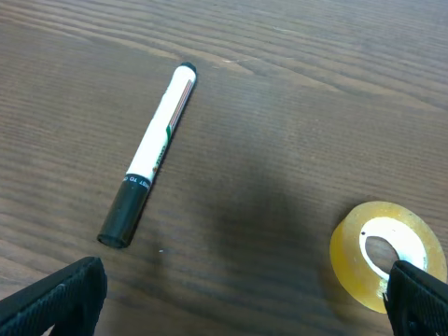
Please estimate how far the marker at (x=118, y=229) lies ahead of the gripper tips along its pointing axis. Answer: The marker at (x=118, y=229) lies ahead of the gripper tips, along the gripper axis, by 2.2 inches.
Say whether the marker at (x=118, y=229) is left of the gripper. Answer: yes
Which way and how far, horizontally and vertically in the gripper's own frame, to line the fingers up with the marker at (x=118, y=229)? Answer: The in-plane displacement from the gripper axis to the marker at (x=118, y=229) amounts to 2.5 inches to the left and 1.0 inches down.
